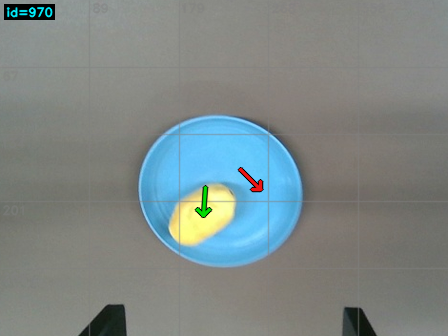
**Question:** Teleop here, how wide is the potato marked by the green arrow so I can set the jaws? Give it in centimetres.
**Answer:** about 5.5 centimeters

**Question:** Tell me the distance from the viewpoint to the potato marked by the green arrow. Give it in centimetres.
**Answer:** about 42.6 centimeters

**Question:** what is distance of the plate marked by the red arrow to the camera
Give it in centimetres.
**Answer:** about 46.9 centimeters

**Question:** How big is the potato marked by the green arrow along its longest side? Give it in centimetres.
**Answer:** about 8.9 centimeters

